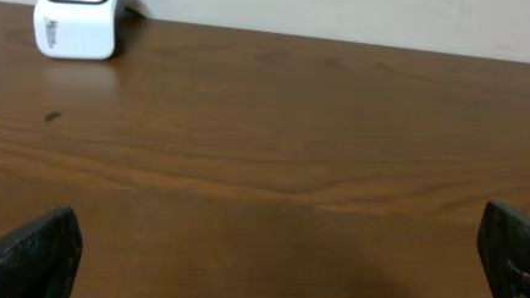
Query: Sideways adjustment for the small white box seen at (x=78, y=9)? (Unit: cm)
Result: 22.4 left
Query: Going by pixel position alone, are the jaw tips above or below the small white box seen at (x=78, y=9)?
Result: below
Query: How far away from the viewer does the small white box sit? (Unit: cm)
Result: 45.0
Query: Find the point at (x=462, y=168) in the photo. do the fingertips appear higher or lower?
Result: lower
